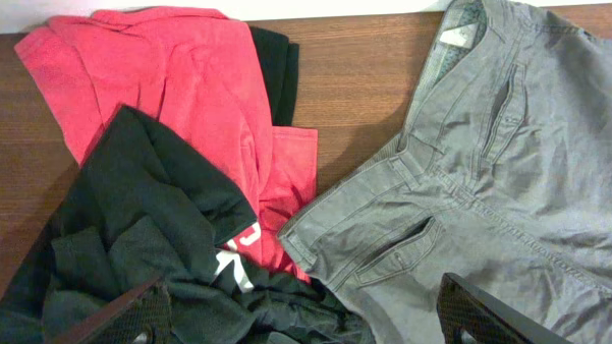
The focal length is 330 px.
Operator: From this vantage point, how far off is the spot at pixel (393, 149) (inches)? Reply in plain English.
Robot: The scene depth at the spot at pixel (393, 149) is 16.4 inches.
Operator: How much distance separates the camera from the spot at pixel (391, 288) (inches)? Reply in plain English.
Robot: The spot at pixel (391, 288) lies at roughly 14.5 inches from the camera.
Operator: What's the depth to the spot at pixel (323, 63) (inches)? Reply in plain English.
Robot: From where the picture was taken, the spot at pixel (323, 63) is about 16.9 inches away.
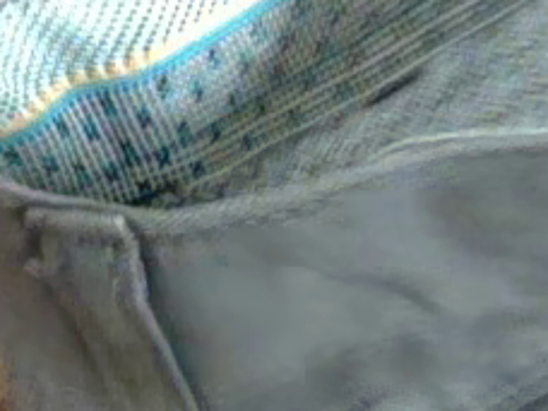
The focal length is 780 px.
Operator: From this vantage point, how far off is the spot at pixel (380, 347) (inches)? Reply in plain English.
Robot: The scene depth at the spot at pixel (380, 347) is 6.1 inches.
Operator: How much distance separates the camera from the spot at pixel (6, 104) (inches)? Reply in plain English.
Robot: The spot at pixel (6, 104) lies at roughly 6.0 inches from the camera.
Operator: What's the depth to the spot at pixel (138, 150) (inches)? Reply in plain English.
Robot: From where the picture was taken, the spot at pixel (138, 150) is about 6.1 inches away.
